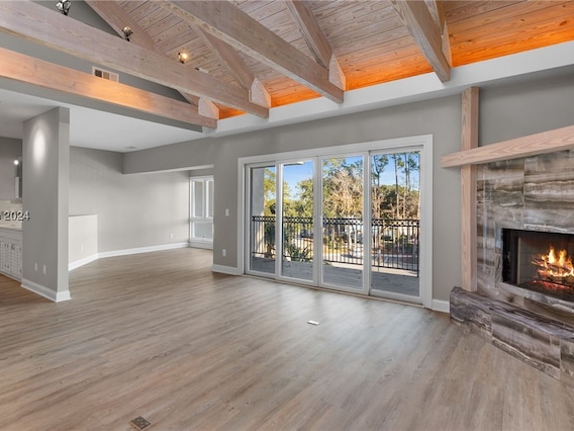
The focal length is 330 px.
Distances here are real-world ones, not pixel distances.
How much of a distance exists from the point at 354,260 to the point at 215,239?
2.84m

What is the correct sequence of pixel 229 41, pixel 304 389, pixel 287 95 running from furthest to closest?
pixel 287 95
pixel 229 41
pixel 304 389

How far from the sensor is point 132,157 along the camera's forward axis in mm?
8166

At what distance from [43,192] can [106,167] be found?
3.76 meters

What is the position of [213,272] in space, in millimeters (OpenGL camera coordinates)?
(-1414, -1100, -6236)

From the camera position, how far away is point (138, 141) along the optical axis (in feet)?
22.1

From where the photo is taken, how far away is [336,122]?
4.89 metres

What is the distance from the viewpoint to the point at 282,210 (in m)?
5.58

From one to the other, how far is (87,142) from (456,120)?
6.99 m

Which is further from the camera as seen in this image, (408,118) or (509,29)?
(408,118)

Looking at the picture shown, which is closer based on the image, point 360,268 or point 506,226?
point 506,226

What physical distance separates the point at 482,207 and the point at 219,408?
131 inches

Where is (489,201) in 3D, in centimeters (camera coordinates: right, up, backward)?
(220, 15, -359)

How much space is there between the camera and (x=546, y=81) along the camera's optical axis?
342 cm

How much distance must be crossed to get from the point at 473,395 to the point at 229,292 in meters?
3.30

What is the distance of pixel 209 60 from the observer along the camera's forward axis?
4.97 meters

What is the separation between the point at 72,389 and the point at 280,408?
1458mm

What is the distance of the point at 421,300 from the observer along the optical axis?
420 centimetres

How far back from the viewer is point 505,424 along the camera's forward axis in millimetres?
1938

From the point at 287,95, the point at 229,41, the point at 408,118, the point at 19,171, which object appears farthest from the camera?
the point at 19,171

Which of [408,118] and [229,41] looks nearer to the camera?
[229,41]

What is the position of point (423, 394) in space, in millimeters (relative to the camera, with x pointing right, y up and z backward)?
(928, -1211, -2238)

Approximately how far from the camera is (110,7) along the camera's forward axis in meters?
4.42
